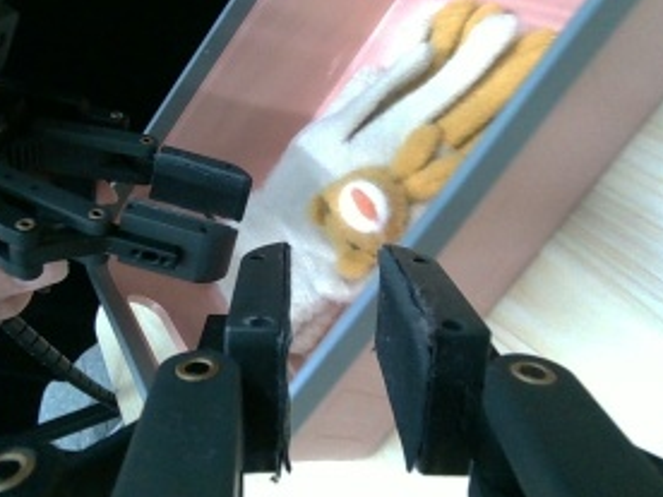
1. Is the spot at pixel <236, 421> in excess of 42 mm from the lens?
Yes
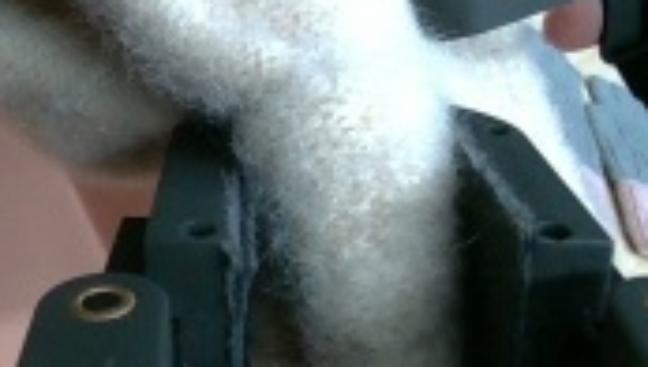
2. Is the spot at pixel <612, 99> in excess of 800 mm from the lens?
No
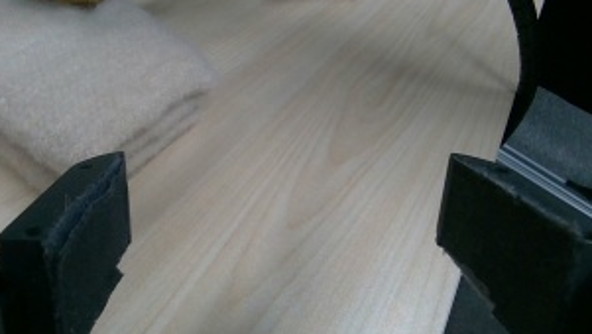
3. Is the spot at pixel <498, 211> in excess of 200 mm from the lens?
No
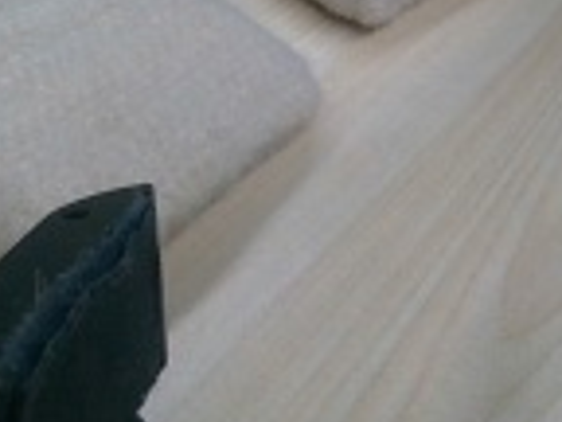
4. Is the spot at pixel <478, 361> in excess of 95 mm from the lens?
Yes
